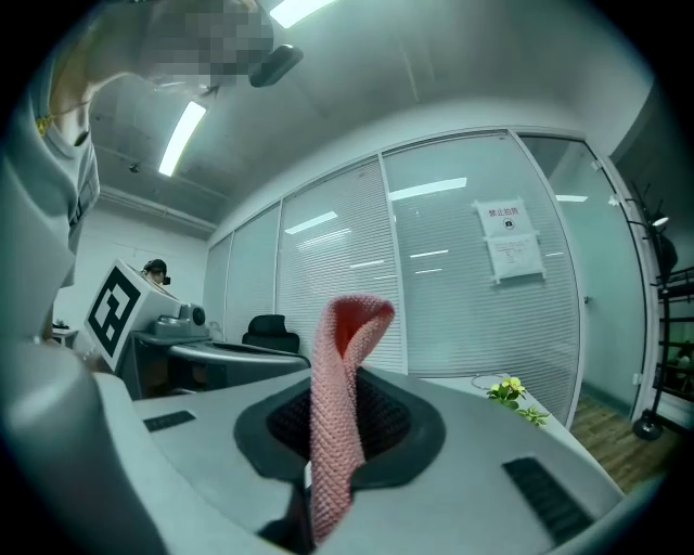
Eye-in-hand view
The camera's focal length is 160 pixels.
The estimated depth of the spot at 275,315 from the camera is 1174 mm.
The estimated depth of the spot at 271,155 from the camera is 1849 mm.
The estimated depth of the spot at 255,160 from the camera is 1928 mm.
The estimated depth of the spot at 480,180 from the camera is 742 mm.
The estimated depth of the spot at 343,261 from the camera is 1098 mm.
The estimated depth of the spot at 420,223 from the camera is 898 mm.
